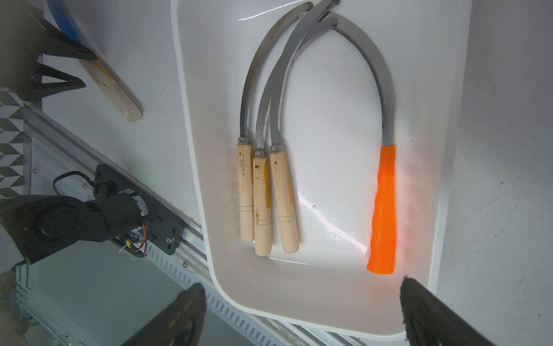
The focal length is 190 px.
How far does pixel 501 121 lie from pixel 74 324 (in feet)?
2.83

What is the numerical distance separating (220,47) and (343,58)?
5.84 inches

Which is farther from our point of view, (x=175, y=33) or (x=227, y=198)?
(x=227, y=198)

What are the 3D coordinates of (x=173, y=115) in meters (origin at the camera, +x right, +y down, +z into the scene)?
(-0.165, -0.088, 0.289)

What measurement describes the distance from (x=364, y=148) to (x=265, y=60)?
153 mm

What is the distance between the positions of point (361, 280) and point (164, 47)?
1.297ft

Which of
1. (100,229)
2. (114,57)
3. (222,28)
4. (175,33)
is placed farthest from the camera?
(114,57)

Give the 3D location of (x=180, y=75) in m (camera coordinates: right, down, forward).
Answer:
(-0.105, -0.098, 0.197)

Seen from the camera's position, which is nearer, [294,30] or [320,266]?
[294,30]

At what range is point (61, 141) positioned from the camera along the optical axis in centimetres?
36.6

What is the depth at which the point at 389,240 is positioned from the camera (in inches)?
8.82

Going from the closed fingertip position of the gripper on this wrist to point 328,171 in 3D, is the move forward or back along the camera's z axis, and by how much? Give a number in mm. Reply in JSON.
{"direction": "forward", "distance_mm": 145}

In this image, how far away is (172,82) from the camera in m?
0.28

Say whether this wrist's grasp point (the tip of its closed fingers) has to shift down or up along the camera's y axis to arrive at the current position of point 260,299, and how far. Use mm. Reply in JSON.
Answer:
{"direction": "down", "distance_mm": 90}

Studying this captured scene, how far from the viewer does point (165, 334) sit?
67 millimetres

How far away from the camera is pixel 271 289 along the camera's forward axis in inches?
10.09

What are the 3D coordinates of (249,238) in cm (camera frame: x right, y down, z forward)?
(-4.7, 7.7, 26.5)

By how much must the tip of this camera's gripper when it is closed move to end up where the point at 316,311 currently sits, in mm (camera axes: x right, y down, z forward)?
(33, 94, 132)

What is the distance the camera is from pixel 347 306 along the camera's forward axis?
228 mm

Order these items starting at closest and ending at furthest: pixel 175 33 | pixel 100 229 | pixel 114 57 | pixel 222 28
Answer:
pixel 175 33 → pixel 222 28 → pixel 100 229 → pixel 114 57

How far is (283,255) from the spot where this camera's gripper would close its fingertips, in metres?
0.19

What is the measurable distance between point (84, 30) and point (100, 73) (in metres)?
0.08

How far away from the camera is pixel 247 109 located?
0.812ft

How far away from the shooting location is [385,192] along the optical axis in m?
0.22

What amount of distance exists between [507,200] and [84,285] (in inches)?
29.10

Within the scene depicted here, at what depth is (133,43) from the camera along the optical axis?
0.930 feet

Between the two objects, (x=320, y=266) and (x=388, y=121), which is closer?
(x=388, y=121)
